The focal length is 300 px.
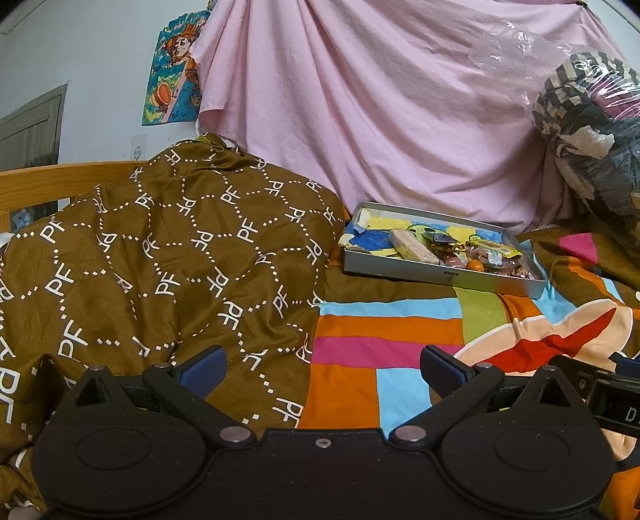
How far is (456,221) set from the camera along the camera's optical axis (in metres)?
0.617

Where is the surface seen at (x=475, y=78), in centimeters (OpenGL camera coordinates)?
(37.3, 48.7, -55.0)

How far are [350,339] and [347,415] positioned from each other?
0.356 feet

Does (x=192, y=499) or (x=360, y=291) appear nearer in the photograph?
(x=192, y=499)

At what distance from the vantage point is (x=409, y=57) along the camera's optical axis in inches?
21.15

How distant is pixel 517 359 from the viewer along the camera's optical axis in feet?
1.074

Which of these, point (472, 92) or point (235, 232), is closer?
point (235, 232)

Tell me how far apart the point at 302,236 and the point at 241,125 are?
1.297ft

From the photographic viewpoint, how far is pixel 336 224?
0.495m

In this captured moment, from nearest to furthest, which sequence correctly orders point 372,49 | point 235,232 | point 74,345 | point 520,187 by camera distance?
point 74,345 → point 235,232 → point 372,49 → point 520,187

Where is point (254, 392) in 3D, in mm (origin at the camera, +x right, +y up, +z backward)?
(-61, -101, -243)

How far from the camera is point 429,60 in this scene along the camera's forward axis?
55.1 cm

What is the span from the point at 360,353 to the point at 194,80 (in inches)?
31.28

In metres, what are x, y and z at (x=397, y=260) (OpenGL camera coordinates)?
(0.107, 0.023, -0.432)

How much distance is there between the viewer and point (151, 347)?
0.777 feet

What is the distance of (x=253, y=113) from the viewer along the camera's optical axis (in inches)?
22.73

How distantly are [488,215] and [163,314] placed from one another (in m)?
0.654

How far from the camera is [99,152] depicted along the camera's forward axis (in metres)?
0.707

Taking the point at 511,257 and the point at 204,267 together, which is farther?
the point at 511,257

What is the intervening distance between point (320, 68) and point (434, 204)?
0.407 meters

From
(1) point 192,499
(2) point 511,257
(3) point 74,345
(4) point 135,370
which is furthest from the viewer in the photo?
(2) point 511,257

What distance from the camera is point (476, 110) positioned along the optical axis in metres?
0.573

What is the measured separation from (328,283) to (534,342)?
1.056 ft
